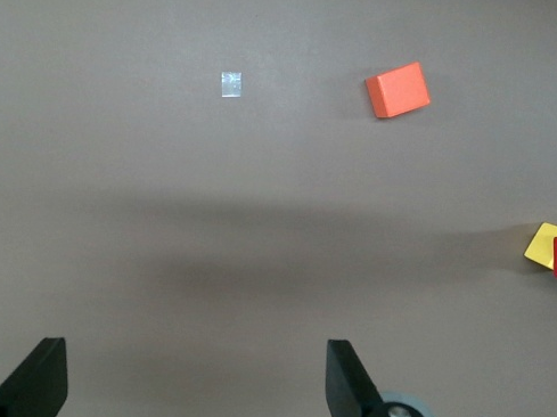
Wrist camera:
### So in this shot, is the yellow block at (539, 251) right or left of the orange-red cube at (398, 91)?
right

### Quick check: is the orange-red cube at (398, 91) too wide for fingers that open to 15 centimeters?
no

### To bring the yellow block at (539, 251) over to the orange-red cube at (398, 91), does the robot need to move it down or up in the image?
up

